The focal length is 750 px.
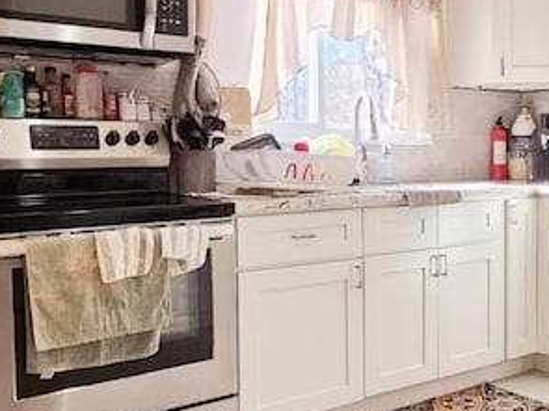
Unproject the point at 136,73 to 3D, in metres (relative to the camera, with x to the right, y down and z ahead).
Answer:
(-0.53, -0.52, 3.05)

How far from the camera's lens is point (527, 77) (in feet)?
11.7

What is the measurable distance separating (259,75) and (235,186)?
1.76 feet

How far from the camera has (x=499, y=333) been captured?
10.8 ft

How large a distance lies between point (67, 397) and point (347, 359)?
1010mm

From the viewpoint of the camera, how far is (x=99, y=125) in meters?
2.82

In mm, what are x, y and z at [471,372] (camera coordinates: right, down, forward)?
(878, 748, 3275)

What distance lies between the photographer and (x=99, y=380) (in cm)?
239

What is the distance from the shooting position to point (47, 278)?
2.25m

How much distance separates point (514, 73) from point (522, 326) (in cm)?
124

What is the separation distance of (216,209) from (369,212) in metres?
0.65

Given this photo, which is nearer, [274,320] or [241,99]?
[274,320]

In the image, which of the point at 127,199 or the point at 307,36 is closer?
the point at 127,199

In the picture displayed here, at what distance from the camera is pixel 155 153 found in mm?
2956

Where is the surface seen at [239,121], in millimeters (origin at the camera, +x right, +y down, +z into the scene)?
(-142, -359, 3267)

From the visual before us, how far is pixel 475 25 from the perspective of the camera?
3706 millimetres

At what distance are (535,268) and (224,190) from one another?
147cm

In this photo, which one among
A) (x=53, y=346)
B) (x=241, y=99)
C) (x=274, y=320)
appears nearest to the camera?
(x=53, y=346)

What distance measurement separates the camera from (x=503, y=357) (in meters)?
3.30

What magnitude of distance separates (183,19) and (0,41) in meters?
0.59

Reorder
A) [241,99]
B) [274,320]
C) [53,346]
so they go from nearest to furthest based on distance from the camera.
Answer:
1. [53,346]
2. [274,320]
3. [241,99]

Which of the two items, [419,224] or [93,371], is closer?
[93,371]

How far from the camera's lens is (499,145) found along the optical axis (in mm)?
3922
